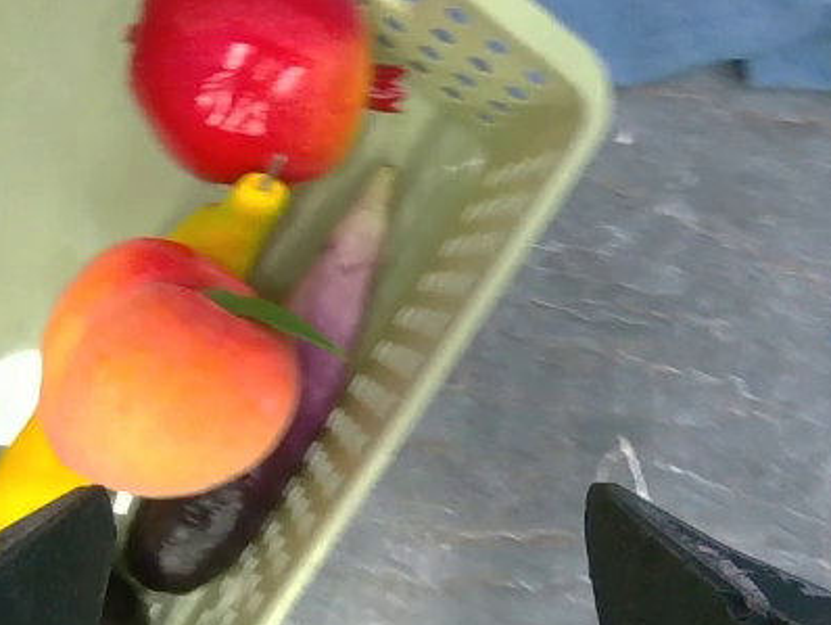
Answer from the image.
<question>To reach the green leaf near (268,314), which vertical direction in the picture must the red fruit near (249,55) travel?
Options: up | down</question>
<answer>down</answer>
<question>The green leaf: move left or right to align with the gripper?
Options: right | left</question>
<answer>right</answer>
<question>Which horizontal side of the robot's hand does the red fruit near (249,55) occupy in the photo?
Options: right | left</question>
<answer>left</answer>
